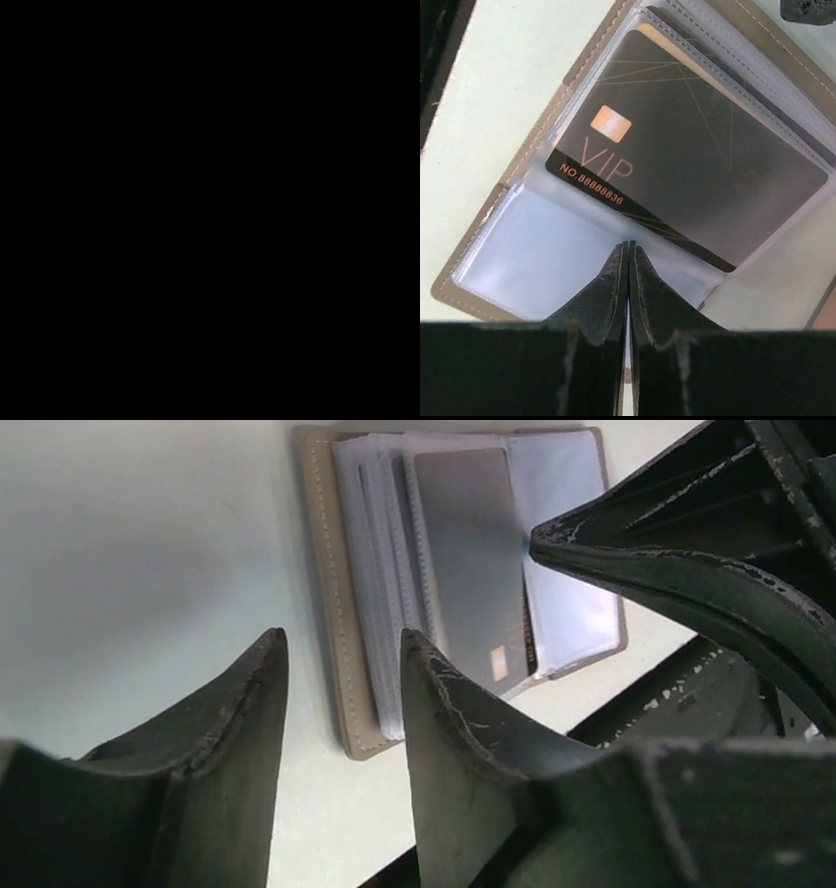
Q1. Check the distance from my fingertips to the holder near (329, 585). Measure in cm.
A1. 3 centimeters

